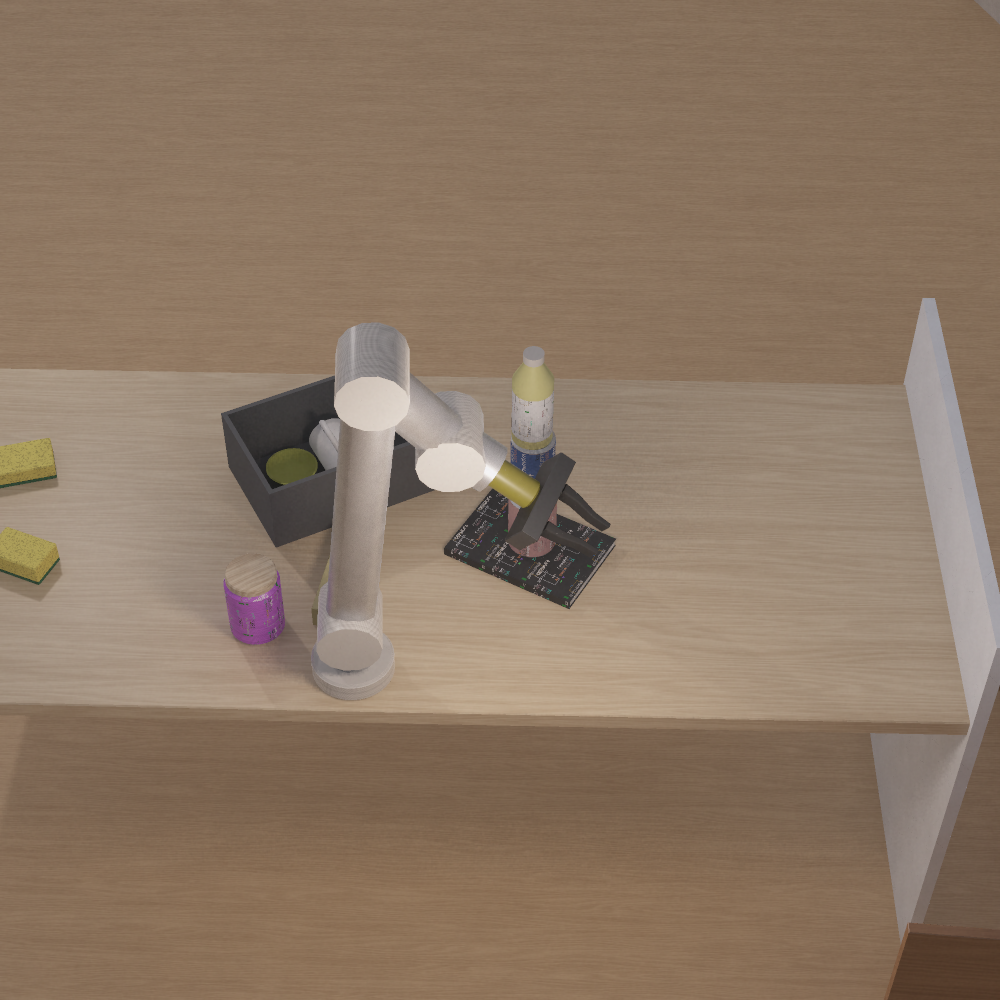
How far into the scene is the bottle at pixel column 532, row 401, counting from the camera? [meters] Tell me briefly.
From the lens, the bottle at pixel column 532, row 401 is about 2.60m away.
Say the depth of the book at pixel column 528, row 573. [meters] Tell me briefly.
Along the camera's viewing axis, the book at pixel column 528, row 573 is 2.81m out.
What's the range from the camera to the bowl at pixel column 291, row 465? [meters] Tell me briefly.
The bowl at pixel column 291, row 465 lies at roughly 2.98m from the camera.
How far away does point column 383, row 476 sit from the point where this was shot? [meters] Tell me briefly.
Point column 383, row 476 appears at a camera distance of 2.38m.
